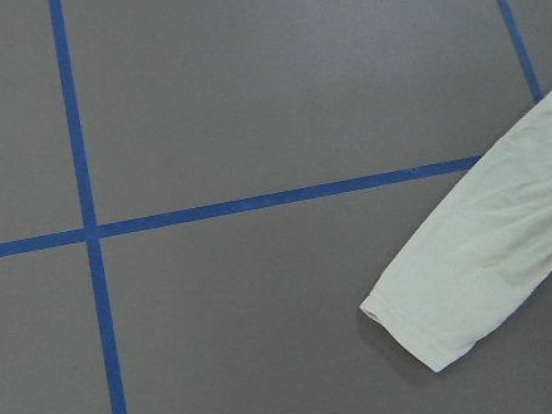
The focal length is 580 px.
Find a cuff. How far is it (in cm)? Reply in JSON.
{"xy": [415, 335], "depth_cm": 43.8}
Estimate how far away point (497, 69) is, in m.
0.52
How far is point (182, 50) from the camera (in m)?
0.49
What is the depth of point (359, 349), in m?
0.44
